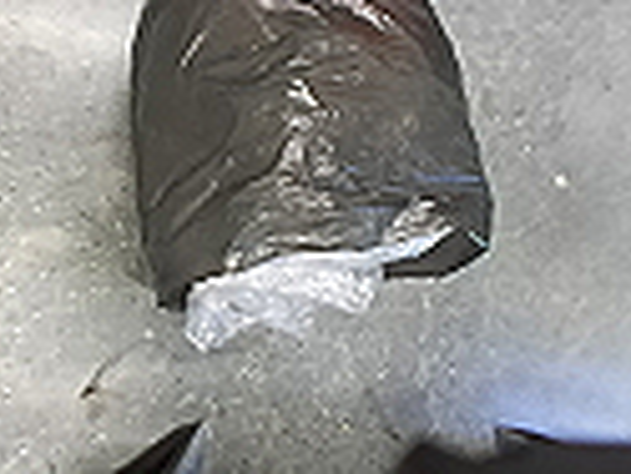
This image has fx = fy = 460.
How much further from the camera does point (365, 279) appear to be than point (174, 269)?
Around 2.5 inches

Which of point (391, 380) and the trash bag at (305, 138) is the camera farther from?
Point (391, 380)

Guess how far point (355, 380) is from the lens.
Around 22.4 inches

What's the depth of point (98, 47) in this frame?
Around 17.3 inches

